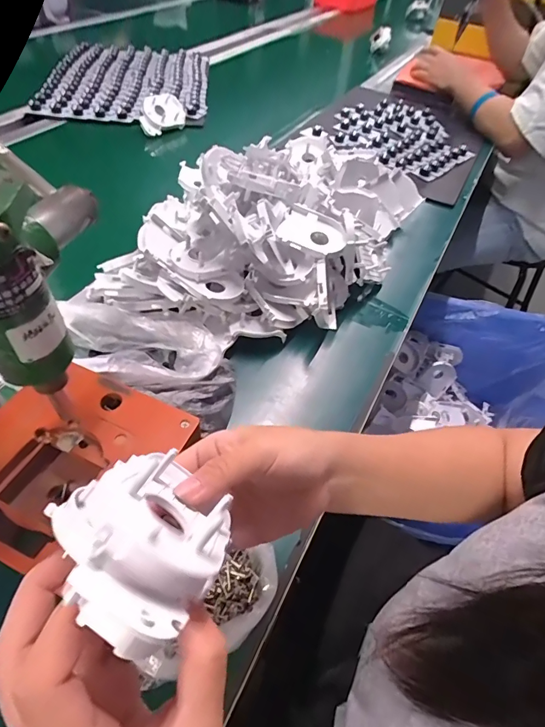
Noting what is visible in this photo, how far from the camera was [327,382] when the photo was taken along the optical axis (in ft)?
1.555

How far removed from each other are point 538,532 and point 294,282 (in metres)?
0.329

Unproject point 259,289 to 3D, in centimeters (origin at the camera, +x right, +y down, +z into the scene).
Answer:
(-1.5, -8.6, 47.7)

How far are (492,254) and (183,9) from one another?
1.499m

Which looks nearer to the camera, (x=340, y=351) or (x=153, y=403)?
(x=153, y=403)

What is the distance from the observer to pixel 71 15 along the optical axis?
3.870 ft

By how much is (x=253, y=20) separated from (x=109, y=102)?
1.123 meters

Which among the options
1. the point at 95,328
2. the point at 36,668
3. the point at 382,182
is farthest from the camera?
the point at 382,182

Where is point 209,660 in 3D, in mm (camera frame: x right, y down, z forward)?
(-24, 115, 158)

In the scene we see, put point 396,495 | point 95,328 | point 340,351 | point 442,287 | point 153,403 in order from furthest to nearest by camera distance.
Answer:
1. point 442,287
2. point 340,351
3. point 95,328
4. point 153,403
5. point 396,495

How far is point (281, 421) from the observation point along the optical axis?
1.422 feet

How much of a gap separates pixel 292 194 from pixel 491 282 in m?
1.193

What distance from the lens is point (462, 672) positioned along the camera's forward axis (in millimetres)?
227

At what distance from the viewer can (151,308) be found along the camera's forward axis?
0.462 meters

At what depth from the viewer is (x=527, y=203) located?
0.946m

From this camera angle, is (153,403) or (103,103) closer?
(153,403)

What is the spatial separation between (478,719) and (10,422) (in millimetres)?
368

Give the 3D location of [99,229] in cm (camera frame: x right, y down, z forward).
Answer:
(-41.0, -31.7, 97.6)

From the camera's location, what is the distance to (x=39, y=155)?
85.3cm

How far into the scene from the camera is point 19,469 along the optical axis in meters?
0.314

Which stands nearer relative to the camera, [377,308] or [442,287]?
[377,308]

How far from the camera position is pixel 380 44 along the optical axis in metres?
1.231

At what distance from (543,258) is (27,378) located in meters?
1.203
